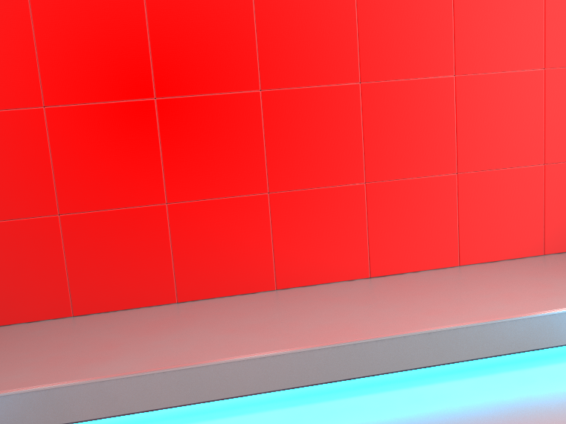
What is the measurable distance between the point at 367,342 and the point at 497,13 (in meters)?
1.84

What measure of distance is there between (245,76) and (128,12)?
603 mm

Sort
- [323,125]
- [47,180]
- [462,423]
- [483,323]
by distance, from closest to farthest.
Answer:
[462,423]
[483,323]
[47,180]
[323,125]

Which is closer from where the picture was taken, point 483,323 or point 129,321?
point 483,323

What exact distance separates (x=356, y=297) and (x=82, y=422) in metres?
1.33

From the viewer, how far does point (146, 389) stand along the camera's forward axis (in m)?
2.47

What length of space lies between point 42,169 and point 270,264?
1.18 m

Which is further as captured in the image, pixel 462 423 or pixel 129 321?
pixel 129 321

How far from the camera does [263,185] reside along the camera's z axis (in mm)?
3244

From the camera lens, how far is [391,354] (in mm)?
2648

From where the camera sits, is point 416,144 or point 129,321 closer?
point 129,321

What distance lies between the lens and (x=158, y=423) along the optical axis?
258cm

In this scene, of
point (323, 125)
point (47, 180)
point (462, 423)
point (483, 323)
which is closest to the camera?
point (462, 423)

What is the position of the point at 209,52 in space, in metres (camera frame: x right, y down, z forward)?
(-0.34, -0.75, 3.09)

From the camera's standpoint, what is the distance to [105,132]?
10.0ft

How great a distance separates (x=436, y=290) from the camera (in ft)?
10.4

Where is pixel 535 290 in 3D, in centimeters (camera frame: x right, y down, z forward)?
(117, 36, 306)

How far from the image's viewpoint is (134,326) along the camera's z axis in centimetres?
296

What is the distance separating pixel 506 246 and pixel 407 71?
1098 millimetres

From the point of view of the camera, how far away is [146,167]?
312 cm

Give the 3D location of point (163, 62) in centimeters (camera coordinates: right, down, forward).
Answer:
(-55, -69, 305)

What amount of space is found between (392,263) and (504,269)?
22.6 inches

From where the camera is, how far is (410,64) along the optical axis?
329 cm
